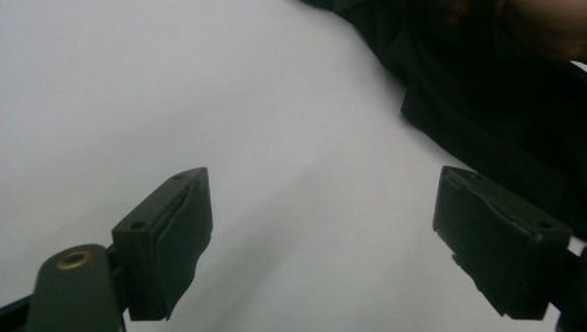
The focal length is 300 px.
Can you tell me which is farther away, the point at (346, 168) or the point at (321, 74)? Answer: The point at (321, 74) is more distant.
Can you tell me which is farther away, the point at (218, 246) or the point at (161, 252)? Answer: The point at (218, 246) is more distant.
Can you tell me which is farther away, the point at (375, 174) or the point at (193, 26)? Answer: The point at (193, 26) is more distant.
